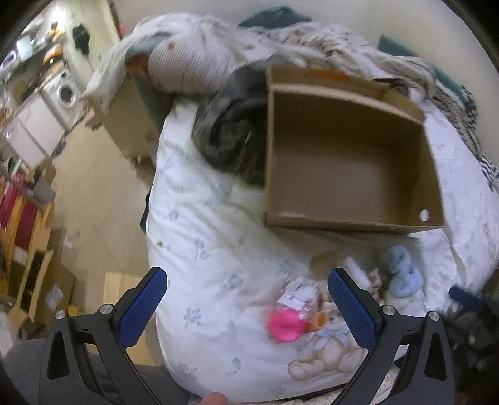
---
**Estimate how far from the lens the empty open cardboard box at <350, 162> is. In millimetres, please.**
307 millimetres

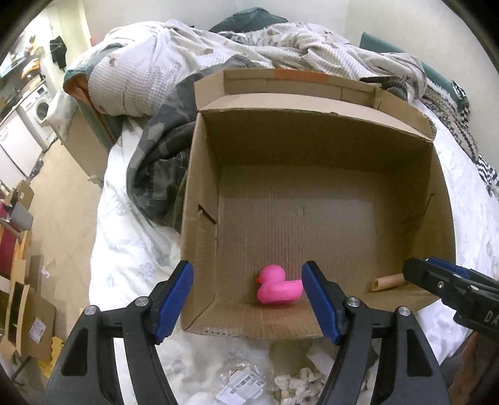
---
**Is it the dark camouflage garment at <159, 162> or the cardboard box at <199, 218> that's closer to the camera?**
the cardboard box

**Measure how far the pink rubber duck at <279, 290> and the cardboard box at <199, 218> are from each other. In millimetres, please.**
102 millimetres

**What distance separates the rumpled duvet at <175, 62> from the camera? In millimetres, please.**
318 millimetres

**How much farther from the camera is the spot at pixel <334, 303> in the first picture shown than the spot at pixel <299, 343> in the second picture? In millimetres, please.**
38 millimetres

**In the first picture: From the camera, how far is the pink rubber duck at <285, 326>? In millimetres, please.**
191 millimetres

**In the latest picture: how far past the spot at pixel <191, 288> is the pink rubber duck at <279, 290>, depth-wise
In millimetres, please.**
38 millimetres

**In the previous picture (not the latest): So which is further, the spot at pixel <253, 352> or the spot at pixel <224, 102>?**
the spot at pixel <224, 102>

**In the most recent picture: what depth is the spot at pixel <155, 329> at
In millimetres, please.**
60 millimetres

